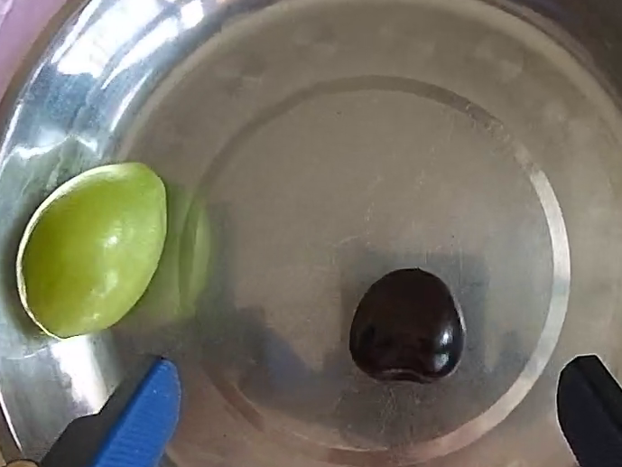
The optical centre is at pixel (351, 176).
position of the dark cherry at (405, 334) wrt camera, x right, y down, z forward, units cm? (1.0, 3.1, 13.1)
